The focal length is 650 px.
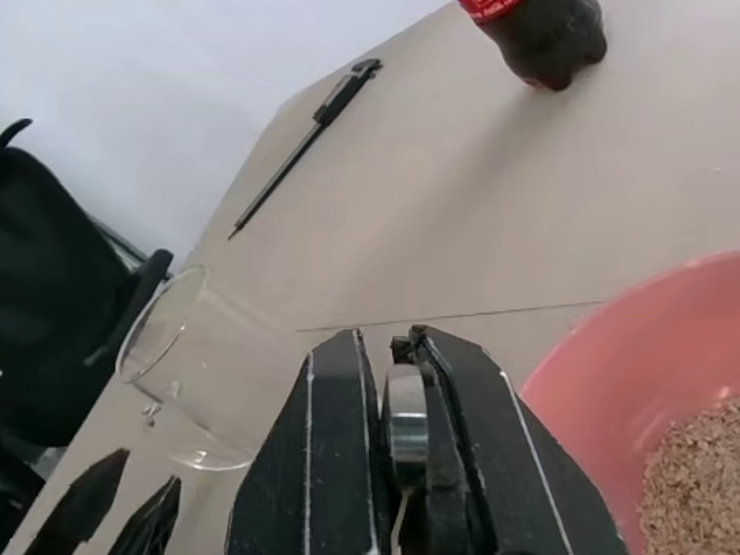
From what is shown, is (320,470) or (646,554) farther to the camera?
(646,554)

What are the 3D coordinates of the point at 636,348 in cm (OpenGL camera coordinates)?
(8.4, -2.2, -21.2)

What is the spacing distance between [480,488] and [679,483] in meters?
0.173

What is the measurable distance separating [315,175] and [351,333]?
0.548 m

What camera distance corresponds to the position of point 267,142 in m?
0.813

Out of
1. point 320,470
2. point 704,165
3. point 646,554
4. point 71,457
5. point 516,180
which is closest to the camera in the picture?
point 320,470

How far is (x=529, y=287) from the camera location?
1.049 feet

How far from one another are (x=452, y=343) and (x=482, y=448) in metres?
0.022

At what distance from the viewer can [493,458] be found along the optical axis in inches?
2.63

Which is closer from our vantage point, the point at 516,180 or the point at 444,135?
the point at 516,180

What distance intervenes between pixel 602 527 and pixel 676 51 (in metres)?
0.352

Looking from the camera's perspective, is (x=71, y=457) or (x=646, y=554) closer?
(x=646, y=554)

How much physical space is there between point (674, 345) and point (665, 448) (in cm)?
3.4

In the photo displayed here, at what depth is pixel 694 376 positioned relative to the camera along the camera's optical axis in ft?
0.702

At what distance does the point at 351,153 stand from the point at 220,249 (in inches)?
7.78

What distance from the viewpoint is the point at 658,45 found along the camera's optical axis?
0.368 metres

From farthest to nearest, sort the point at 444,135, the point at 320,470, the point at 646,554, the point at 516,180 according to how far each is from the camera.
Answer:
the point at 444,135
the point at 516,180
the point at 646,554
the point at 320,470

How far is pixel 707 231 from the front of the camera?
26.7cm

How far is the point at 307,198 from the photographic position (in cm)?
60.6

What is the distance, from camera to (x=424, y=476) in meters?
0.065

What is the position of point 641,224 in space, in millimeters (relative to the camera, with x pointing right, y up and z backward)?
(118, 23, -294)

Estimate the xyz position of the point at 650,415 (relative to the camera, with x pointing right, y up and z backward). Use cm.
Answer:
(9.1, -4.5, -21.7)

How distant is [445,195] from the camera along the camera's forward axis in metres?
0.428
